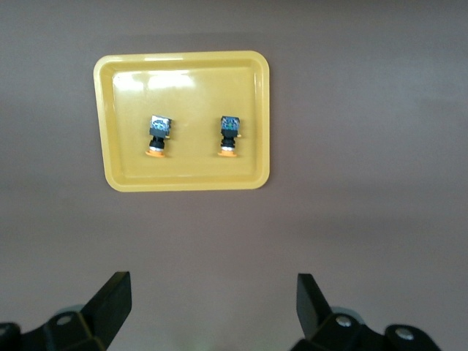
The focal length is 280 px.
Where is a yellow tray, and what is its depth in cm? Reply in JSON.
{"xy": [191, 88], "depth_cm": 56.7}
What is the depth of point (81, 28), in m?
0.547
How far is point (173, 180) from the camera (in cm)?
59.2
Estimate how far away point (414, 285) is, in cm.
64.4
